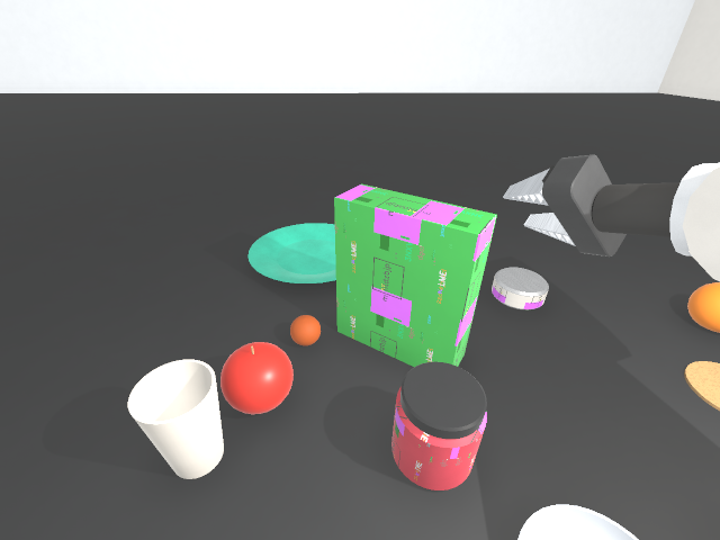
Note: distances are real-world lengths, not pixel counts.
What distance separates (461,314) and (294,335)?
226 mm

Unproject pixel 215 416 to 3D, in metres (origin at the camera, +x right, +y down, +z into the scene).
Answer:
(-0.134, 0.136, 0.334)

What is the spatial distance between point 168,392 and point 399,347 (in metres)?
0.271

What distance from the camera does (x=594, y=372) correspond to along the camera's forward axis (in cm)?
47.5

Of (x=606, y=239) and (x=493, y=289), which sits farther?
(x=493, y=289)

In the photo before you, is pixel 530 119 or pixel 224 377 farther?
pixel 530 119

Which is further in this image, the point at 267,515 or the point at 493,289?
the point at 493,289

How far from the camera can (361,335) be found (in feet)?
1.669

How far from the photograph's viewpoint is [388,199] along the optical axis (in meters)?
0.420

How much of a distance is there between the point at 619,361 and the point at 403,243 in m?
0.357

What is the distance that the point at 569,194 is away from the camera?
1.154 ft

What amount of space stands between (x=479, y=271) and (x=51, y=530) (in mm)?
471

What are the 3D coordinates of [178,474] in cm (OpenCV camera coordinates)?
(-17.6, 19.8, 34.9)

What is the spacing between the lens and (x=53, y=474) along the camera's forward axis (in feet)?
1.161

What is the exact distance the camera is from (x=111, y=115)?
2.063m

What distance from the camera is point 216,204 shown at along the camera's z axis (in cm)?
95.2

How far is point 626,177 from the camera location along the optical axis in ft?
3.972
